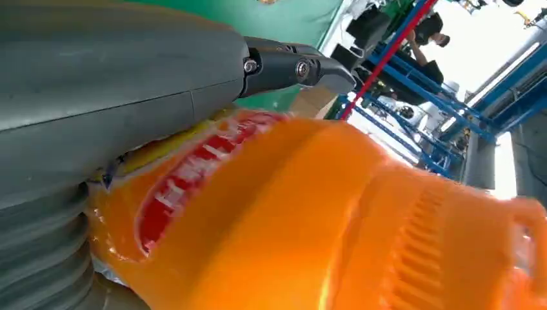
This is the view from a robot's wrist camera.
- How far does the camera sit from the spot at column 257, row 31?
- 522 millimetres
